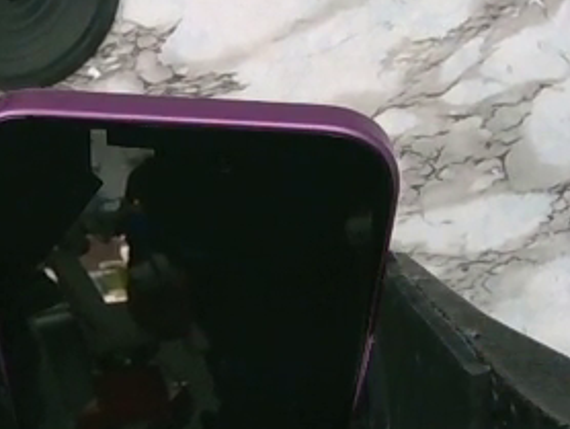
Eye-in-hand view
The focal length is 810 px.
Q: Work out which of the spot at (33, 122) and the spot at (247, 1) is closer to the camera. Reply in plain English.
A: The spot at (33, 122) is closest.
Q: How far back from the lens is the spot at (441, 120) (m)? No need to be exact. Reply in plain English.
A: About 0.40 metres.
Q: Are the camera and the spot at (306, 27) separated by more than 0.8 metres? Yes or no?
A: No
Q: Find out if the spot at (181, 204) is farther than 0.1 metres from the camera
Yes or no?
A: Yes
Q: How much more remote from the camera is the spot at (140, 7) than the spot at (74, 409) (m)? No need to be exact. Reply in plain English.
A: Estimated 0.30 metres.
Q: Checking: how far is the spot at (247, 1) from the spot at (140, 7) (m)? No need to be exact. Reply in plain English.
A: It's about 0.06 metres.
